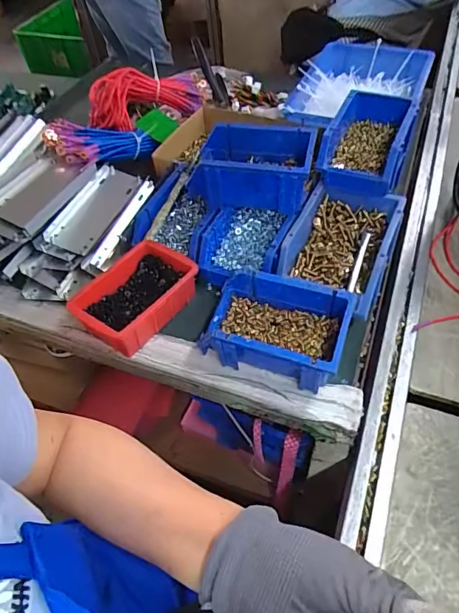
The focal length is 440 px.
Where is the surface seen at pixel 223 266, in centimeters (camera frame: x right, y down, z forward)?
(-0.7, -5.3, 58.7)

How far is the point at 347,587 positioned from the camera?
0.756ft

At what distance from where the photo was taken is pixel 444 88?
0.921 metres

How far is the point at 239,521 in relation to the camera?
279 mm

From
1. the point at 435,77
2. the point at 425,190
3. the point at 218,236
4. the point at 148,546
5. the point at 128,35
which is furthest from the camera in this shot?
the point at 128,35

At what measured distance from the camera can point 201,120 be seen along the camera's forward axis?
0.775 meters

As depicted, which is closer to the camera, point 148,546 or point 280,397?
point 148,546

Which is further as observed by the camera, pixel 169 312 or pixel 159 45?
pixel 159 45

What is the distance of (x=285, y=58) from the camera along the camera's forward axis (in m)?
1.294

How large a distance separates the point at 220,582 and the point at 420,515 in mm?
273

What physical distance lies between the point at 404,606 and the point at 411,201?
24.93 inches

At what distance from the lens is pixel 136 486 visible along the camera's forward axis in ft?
1.054

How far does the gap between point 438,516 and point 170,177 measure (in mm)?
546

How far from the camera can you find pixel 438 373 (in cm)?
53.3

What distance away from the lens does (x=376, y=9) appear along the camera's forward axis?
45.68 inches

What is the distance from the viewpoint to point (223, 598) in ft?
0.843

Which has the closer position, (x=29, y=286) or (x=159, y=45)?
(x=29, y=286)

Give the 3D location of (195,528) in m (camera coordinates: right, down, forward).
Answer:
(-0.022, 0.145, 0.285)

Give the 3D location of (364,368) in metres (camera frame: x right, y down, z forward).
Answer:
(0.162, 0.074, 0.522)

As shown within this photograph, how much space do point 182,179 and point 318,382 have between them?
1.178 ft

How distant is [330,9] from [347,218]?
0.865 meters

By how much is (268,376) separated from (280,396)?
0.101ft

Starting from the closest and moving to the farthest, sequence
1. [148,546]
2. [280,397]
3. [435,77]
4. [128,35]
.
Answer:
[148,546] → [280,397] → [435,77] → [128,35]
